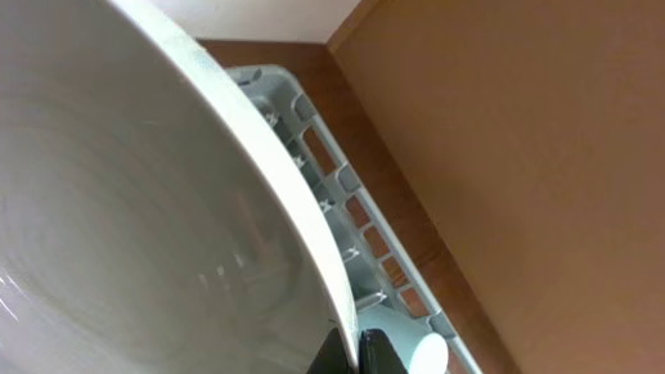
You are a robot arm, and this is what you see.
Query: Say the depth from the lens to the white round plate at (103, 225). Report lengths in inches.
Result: approximately 5.1 in
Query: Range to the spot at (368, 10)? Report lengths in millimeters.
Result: approximately 683 mm
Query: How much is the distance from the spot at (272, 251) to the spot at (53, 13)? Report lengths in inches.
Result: approximately 2.8 in
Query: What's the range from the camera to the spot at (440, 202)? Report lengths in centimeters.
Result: approximately 66.8 cm
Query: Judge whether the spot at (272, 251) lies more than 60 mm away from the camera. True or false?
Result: true
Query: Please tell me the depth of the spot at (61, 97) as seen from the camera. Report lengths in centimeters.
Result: approximately 10.8 cm
